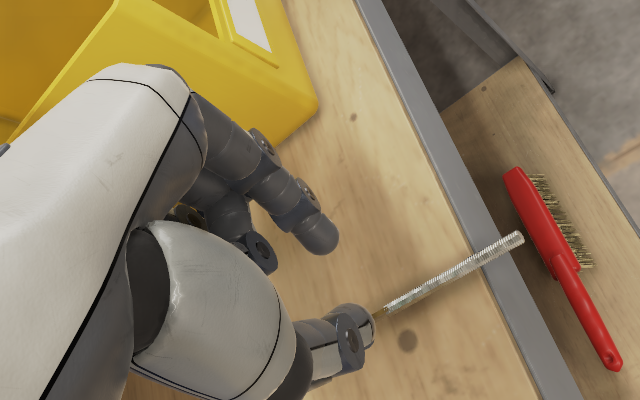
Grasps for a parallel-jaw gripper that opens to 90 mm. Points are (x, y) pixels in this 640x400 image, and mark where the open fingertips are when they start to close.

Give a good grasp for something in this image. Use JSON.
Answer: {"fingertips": [[544, 273], [586, 252]]}

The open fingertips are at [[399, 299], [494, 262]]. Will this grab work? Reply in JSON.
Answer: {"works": false, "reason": "too_narrow"}

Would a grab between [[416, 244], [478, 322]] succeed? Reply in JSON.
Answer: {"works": true}

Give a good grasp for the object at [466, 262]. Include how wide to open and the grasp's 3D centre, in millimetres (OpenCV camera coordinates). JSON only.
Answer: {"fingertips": [[424, 231], [471, 334]], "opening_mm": 48, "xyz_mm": [53, 33, 236]}

